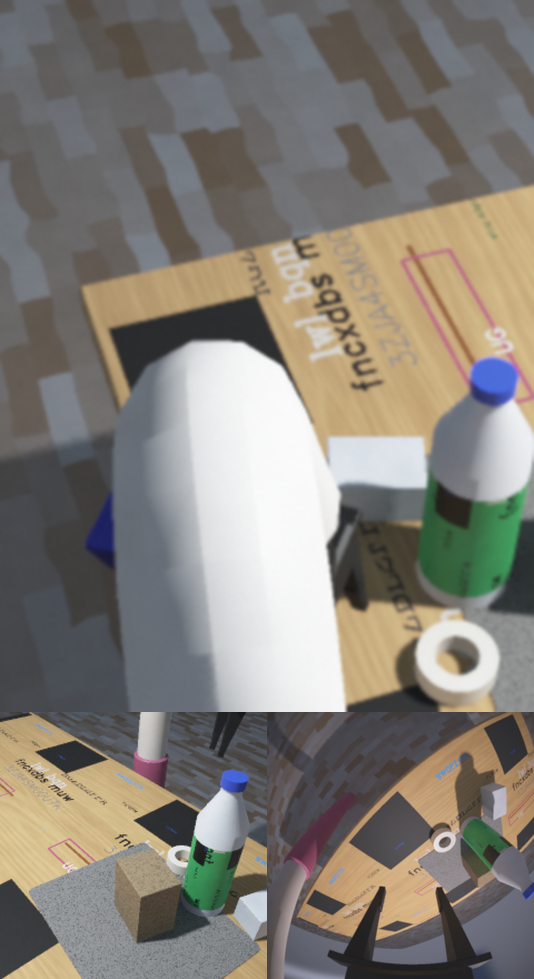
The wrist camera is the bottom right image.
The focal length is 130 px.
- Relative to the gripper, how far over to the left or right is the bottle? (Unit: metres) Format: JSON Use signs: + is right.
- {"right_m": 0.152}
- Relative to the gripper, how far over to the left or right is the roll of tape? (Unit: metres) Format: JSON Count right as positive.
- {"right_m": 0.087}
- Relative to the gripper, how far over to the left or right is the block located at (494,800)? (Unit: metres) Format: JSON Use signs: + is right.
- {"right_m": 0.177}
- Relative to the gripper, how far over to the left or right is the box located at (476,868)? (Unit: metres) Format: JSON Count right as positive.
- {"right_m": 0.170}
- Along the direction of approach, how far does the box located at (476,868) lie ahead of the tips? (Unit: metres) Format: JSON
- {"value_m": 0.148}
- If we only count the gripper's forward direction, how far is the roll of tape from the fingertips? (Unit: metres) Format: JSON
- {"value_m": 0.181}
